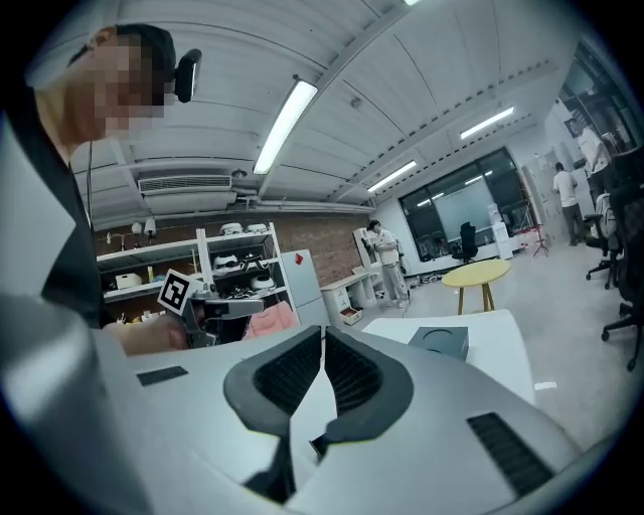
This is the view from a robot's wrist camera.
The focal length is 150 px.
Query: Straight-line distance, the box at [440, 341] to the point at [251, 225]?
Result: 7.8 feet
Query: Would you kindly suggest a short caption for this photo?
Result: Gripper's view of a busy workshop
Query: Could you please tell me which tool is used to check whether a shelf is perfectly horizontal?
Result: A spirit level
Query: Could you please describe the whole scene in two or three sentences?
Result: A wide, fisheye view shows a bright workshop or office-like room with a white ceiling, long lights and a brick wall lined with shelves. Dark gripper fingers are in the foreground, and a person in a dark cap stands close by on the left holding a device with a black-and-white square marker. Farther back there are a round yellow table, black office chairs and a few other people.
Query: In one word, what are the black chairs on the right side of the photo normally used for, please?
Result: Sitting
